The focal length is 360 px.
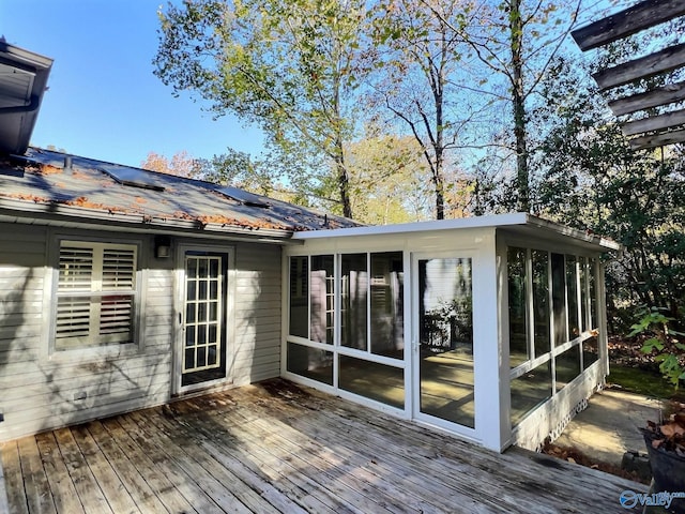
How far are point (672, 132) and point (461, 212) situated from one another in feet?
33.4

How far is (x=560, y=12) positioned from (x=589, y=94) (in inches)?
111

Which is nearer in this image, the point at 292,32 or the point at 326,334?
the point at 326,334

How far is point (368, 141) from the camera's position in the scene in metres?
14.0

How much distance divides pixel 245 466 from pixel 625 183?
27.9 feet

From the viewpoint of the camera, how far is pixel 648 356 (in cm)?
773

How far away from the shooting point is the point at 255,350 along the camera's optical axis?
5.65 metres

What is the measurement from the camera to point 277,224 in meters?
5.33

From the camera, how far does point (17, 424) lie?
3.66m

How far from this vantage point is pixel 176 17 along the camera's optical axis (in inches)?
498

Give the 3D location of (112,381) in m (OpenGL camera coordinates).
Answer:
(-2.77, -1.50, -4.31)

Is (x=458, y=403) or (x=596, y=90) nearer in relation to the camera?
(x=458, y=403)

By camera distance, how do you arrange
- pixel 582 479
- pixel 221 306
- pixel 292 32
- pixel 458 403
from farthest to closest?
pixel 292 32
pixel 221 306
pixel 458 403
pixel 582 479

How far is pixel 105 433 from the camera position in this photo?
382 cm

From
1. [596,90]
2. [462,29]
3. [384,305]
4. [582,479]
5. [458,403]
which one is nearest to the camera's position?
[582,479]

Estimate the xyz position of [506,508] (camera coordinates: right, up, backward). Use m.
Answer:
(1.20, -1.83, -2.61)

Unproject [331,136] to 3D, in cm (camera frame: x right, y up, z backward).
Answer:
(-42, 453, -1346)

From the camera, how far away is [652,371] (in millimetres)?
7344

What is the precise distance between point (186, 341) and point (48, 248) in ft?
6.56

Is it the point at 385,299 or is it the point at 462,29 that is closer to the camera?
the point at 385,299

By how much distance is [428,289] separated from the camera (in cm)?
412

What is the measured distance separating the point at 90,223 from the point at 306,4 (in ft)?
37.0

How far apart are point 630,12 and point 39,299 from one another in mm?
5435
